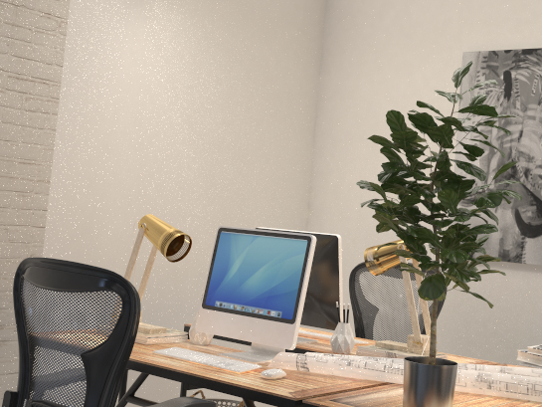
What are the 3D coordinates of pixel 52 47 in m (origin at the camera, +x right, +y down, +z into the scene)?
(-1.03, -0.74, 4.22)

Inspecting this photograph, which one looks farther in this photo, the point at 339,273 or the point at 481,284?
the point at 481,284

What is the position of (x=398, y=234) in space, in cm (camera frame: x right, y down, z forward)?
(37, 9, 253)

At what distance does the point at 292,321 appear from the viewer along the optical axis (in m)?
3.19

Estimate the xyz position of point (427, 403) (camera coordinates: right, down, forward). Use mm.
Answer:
(453, 579, 2563)

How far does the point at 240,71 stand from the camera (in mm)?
5193

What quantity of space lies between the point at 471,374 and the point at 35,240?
221 centimetres

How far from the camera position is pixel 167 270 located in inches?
191

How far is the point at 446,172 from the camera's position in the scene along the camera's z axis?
102 inches

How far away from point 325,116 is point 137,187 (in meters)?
1.56

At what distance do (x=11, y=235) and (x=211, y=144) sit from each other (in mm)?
1336

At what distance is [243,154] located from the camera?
17.2 feet

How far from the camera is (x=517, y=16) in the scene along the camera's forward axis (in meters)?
4.87

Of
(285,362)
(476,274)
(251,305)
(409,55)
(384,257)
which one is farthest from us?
(409,55)

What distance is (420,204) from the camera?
5.21m

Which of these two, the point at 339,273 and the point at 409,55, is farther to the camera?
the point at 409,55

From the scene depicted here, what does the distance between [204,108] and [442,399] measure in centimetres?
280

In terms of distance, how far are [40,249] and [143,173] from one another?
71 centimetres

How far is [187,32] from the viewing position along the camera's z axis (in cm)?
486

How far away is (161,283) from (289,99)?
148 cm

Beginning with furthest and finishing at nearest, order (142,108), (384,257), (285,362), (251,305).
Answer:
1. (142,108)
2. (384,257)
3. (251,305)
4. (285,362)

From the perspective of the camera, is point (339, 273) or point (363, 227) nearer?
point (339, 273)

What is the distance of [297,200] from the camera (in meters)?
5.67
